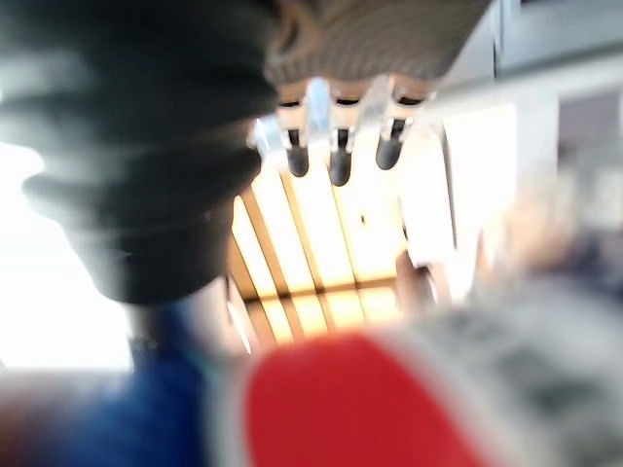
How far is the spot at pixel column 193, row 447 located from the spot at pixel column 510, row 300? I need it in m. Roughly 0.10 meters in a straight line.
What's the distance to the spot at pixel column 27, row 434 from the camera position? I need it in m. The depth is 0.07 meters.
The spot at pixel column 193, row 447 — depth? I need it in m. Looks like 0.07 meters.
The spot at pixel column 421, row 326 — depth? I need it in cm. Looks like 9 centimeters.
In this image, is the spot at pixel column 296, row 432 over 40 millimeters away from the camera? Yes.
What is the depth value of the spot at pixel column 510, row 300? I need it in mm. Looks like 96 millimeters.
